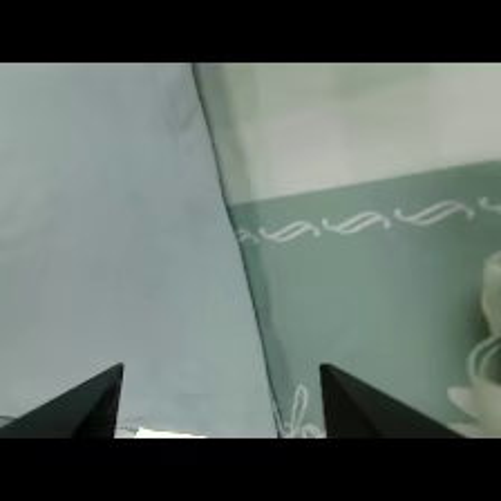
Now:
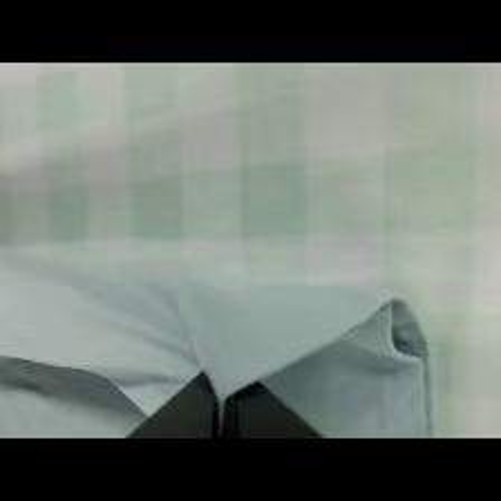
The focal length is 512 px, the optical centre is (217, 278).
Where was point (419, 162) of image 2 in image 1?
out of view
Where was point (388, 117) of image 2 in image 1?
out of view
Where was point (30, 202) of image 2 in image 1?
out of view
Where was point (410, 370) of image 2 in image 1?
out of view
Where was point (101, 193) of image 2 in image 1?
out of view
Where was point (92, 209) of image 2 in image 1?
out of view
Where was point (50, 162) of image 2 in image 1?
out of view
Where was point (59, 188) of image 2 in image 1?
out of view
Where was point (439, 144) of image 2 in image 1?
out of view
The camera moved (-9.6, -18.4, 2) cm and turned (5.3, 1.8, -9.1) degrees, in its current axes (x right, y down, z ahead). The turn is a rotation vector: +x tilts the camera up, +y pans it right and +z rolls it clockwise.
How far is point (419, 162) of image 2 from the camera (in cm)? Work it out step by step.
Match in image 1: out of view, so can't triangulate
Depth by eye ≈ 23.5 cm
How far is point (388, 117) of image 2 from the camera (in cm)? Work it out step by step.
Match in image 1: out of view, so can't triangulate
Depth by eye ≈ 23.8 cm
